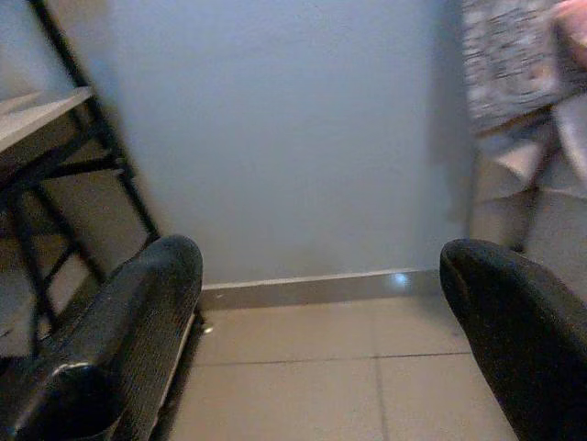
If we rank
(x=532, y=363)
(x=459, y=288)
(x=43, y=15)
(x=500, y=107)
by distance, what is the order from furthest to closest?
(x=43, y=15) > (x=500, y=107) > (x=459, y=288) > (x=532, y=363)

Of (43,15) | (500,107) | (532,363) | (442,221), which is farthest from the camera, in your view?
(442,221)

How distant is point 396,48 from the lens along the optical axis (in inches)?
24.68

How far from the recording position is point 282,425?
0.809 m

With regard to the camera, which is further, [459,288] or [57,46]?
[57,46]

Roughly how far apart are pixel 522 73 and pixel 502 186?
0.164 m

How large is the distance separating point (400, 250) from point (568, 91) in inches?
20.11

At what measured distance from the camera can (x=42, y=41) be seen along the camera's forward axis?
2.162 ft

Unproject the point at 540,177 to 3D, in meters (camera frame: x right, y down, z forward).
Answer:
(0.341, -0.053, 0.511)

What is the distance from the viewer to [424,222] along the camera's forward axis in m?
0.845

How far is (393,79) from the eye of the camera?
660 millimetres

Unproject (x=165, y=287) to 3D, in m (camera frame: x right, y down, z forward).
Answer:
(-0.026, 0.014, 0.075)

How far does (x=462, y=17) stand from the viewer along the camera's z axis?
19.26 inches

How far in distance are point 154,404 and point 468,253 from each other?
7.5 cm

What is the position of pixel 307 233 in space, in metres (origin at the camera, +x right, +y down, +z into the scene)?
(0.031, 0.042, 0.888)

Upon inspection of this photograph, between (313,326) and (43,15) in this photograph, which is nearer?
(43,15)

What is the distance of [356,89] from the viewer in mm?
679

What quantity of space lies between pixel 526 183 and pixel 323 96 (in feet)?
1.208

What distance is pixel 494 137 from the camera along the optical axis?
0.535 metres

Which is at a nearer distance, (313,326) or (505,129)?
(505,129)

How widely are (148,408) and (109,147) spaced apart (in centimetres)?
78.0

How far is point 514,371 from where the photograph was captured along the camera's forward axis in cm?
7.1

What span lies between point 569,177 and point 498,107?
0.126 metres
